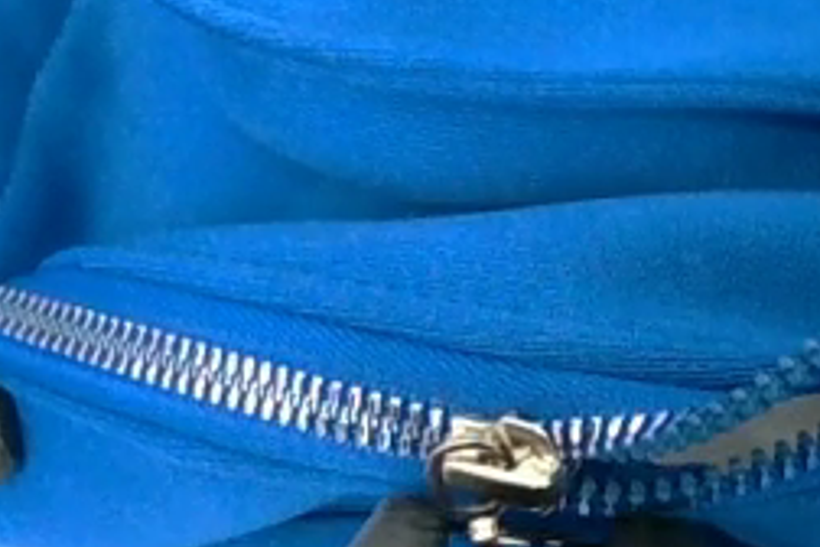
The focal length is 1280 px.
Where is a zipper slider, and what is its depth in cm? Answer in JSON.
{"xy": [499, 473], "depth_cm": 14.3}
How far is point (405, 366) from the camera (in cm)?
15.8
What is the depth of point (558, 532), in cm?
14.9
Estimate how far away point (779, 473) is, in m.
0.144
